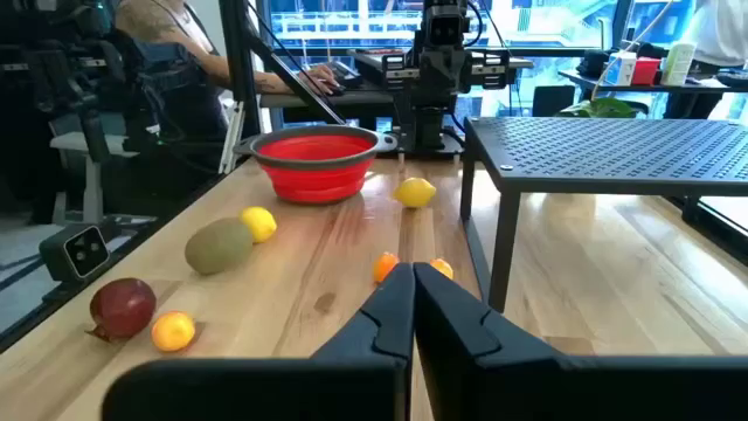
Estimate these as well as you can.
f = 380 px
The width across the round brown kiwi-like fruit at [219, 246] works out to 70 millimetres.
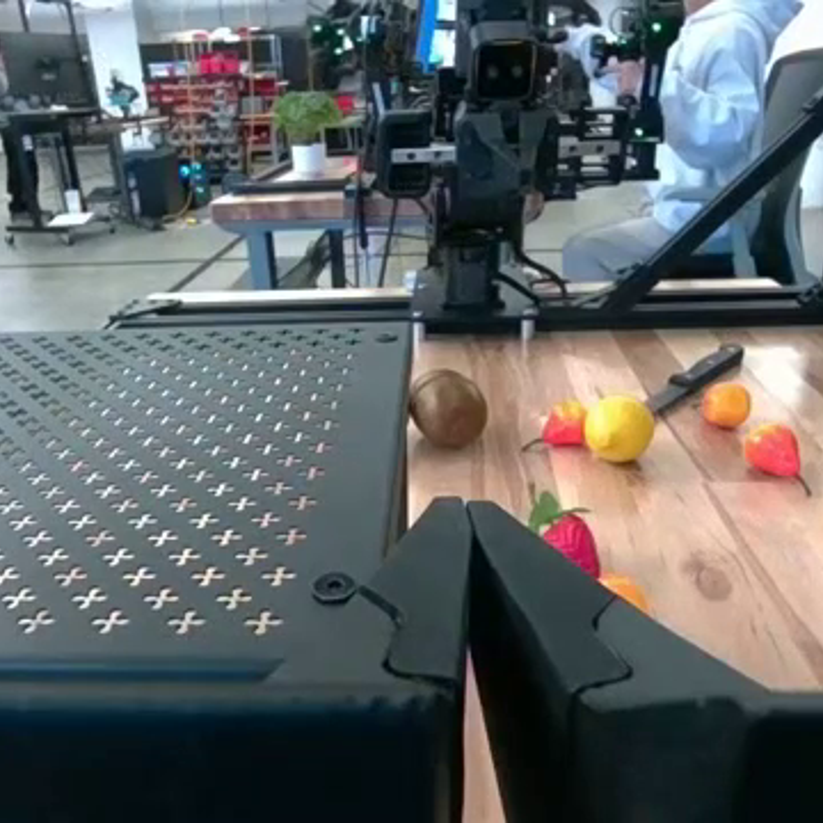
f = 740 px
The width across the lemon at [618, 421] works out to 42 millimetres.
